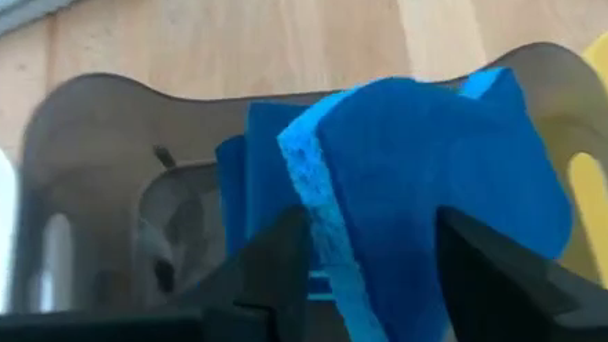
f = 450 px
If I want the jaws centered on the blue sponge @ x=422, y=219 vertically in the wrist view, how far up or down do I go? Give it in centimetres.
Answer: 0.2 cm up
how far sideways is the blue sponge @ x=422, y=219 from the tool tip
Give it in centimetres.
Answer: 1.1 cm to the right
